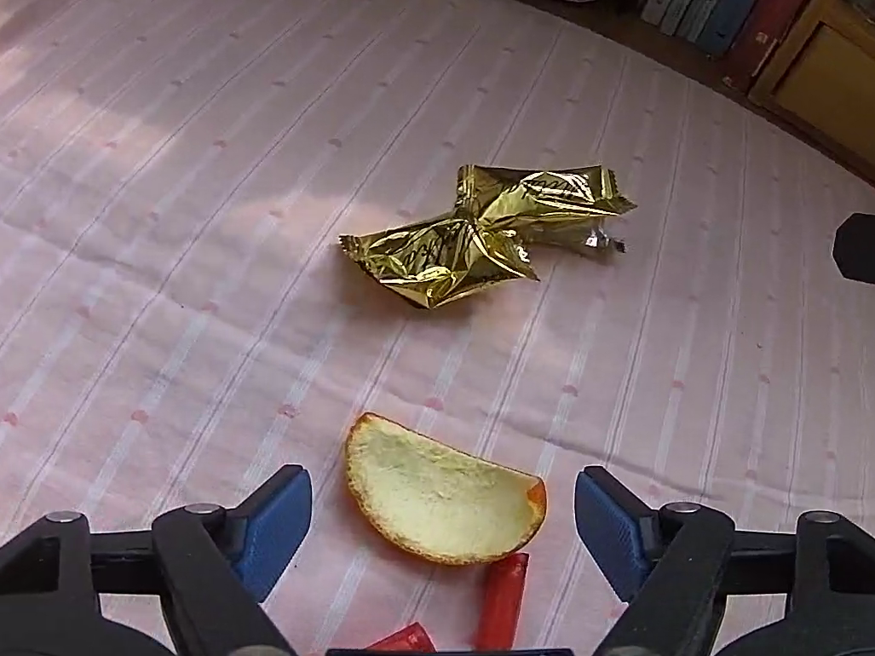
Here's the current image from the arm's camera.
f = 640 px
### How long is the curved orange peel seen at (x=446, y=500)?
approx. 63 mm

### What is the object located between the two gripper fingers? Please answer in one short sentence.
It is a piece of orange peel.

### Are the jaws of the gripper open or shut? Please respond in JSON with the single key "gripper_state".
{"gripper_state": "open"}

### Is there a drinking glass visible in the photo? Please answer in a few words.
No, there is not.

